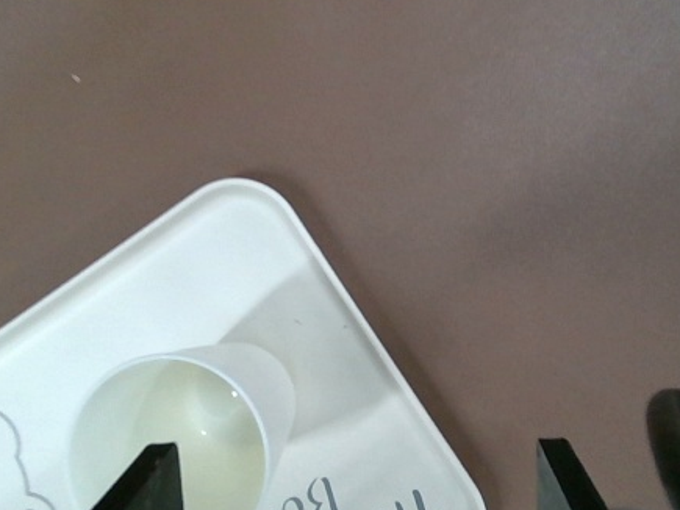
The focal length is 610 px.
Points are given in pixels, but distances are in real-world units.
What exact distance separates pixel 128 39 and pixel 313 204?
126 mm

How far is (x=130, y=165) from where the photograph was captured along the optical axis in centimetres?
31.3

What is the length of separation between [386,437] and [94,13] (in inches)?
10.15

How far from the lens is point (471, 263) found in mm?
287

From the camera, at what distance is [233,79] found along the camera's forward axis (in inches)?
11.93

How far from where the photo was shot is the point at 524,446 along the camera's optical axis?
286 millimetres

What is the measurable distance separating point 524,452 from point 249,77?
0.744 ft

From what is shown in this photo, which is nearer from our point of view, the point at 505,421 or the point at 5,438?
the point at 505,421

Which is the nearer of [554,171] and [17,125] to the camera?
[554,171]

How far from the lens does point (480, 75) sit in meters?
0.283

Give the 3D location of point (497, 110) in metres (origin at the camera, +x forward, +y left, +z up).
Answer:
(0.282, -0.076, 0.069)

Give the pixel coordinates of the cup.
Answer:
(185, 438)

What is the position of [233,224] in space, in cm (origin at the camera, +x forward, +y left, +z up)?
(30.1, 5.1, 1.5)

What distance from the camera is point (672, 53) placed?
267 mm

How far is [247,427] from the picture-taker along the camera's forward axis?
0.298 meters

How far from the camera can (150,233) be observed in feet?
0.994

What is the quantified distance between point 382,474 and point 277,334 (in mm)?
85

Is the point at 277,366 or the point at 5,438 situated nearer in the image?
the point at 277,366
